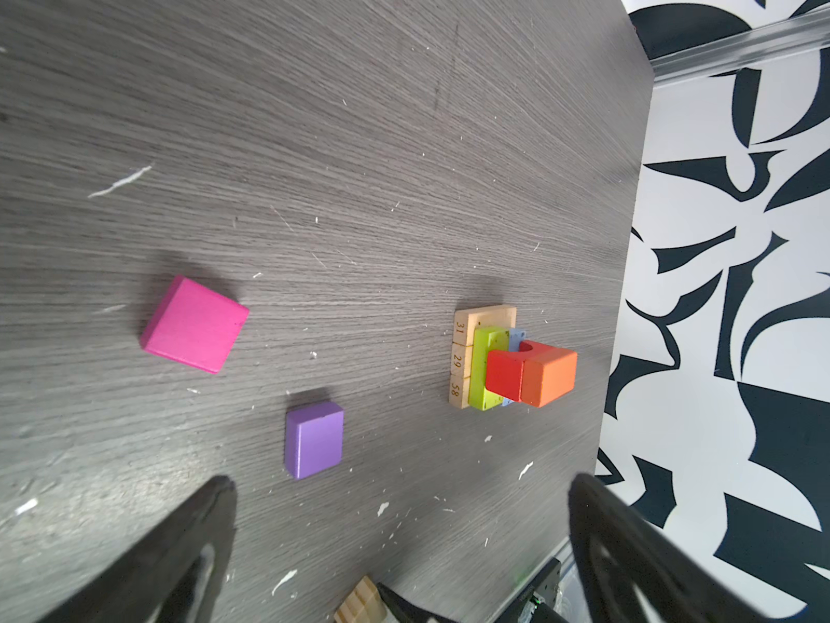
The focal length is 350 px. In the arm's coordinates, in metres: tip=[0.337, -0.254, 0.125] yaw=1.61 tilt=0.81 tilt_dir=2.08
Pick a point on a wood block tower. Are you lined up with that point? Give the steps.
Wood block tower: pixel (508, 367)
Where the gripper would land, going straight down: (242, 385)
Gap right in the image ≈ 0.171 m
Gap up in the image ≈ -0.019 m (measured in the arm's xy plane; from this camera angle, the point appears above the landing spot)
Image right, in the arm's axes = (cos(yaw), sin(yaw)) = (cos(1.61), sin(1.61)) = (-0.039, 0.999)
Image up, in the arm's axes = (-sin(yaw), cos(yaw)) = (-0.999, -0.039)
Move = gap right * image right + gap up * image up = 0.171 * (-0.039, 0.999) + (-0.019) * (-0.999, -0.039) = (0.012, 0.172) m
Target = tip + move = (0.337, -0.254) + (0.012, 0.172) = (0.349, -0.082) m
Distance to move = sqrt(0.012^2 + 0.172^2) = 0.172 m
Lined up (within 0.02 m)? 0.172 >= 0.02, so no
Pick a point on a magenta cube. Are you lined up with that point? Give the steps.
Magenta cube: pixel (195, 324)
Where the gripper would land, going straight down: (242, 385)
Gap right in the image ≈ -0.023 m
Gap up in the image ≈ 0.035 m
Image right, in the arm's axes = (cos(yaw), sin(yaw)) = (cos(1.61), sin(1.61)) = (-0.039, 0.999)
Image up, in the arm's axes = (-sin(yaw), cos(yaw)) = (-0.999, -0.039)
Move = gap right * image right + gap up * image up = -0.023 * (-0.039, 0.999) + 0.035 * (-0.999, -0.039) = (-0.034, -0.024) m
Target = tip + move = (0.337, -0.254) + (-0.034, -0.024) = (0.303, -0.278) m
Distance to move = sqrt((-0.034)^2 + (-0.024)^2) = 0.042 m
Lined up (within 0.02 m)? 0.042 >= 0.02, so no
